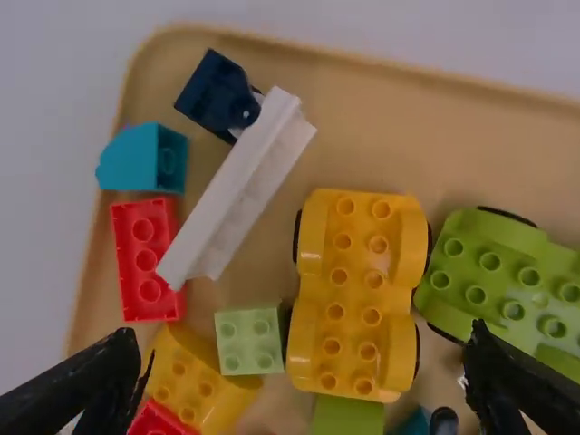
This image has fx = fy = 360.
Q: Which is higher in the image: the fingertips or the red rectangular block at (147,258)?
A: the red rectangular block at (147,258)
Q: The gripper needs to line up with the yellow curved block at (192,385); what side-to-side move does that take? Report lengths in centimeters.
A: left: 5.3 cm
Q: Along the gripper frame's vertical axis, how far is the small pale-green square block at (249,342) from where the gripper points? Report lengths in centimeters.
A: down: 5.6 cm
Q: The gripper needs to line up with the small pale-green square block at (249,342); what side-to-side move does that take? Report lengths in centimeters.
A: left: 2.4 cm
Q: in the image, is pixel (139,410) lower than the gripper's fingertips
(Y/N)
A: Y
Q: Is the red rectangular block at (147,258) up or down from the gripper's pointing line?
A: down
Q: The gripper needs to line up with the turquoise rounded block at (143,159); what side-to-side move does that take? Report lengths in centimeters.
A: left: 7.5 cm
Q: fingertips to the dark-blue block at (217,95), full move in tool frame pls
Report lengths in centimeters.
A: left: 3.7 cm; up: 5.3 cm; forward: 10.1 cm
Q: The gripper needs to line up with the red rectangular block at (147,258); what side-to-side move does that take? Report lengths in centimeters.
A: left: 8.1 cm
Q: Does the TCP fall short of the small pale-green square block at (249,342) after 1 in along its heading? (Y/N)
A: Y
